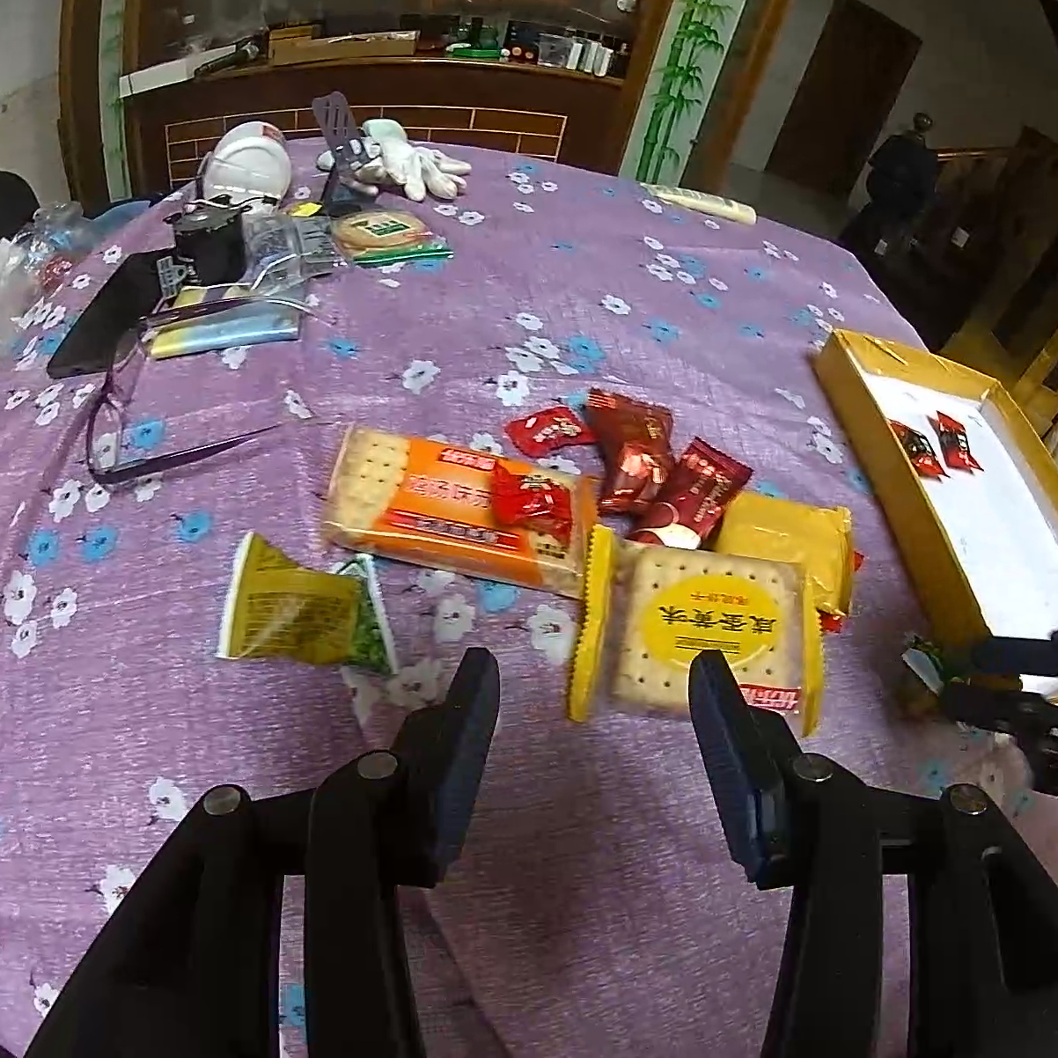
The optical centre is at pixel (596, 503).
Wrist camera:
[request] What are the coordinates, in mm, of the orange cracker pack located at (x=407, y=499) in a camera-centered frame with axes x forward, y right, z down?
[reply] (212, -76, -9)
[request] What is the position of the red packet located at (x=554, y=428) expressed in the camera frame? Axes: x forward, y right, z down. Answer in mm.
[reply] (274, -19, -47)
